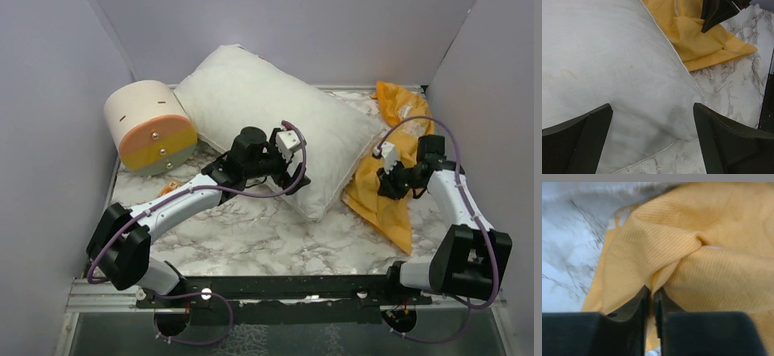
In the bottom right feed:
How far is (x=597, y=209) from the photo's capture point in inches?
8.05

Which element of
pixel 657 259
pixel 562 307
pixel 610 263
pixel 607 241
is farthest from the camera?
pixel 562 307

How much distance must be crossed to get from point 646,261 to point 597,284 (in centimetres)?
9.5

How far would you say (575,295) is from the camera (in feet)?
0.772

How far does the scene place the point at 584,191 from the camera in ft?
0.646

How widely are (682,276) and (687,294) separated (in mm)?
18

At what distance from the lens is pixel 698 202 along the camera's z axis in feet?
0.478

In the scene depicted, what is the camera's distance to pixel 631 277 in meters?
0.140

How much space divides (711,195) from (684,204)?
0.111 ft

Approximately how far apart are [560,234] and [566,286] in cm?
8.2

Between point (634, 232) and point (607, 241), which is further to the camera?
point (607, 241)

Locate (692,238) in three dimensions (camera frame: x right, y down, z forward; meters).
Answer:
(0.028, -0.024, 0.116)

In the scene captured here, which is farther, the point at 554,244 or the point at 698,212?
the point at 554,244

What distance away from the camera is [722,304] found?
0.125 metres

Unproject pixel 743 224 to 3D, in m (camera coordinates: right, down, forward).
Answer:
(0.100, -0.051, 0.166)

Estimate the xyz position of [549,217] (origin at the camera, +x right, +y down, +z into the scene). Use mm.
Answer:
(-158, -76, 208)

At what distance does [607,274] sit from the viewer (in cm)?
15.3

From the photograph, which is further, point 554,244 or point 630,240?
point 554,244

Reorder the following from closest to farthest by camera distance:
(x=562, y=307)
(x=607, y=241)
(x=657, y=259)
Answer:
(x=657, y=259) < (x=607, y=241) < (x=562, y=307)

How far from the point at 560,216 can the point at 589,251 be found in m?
0.064

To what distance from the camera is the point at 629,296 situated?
0.464 feet

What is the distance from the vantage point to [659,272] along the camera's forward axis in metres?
0.120

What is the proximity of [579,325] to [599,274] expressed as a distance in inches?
6.42
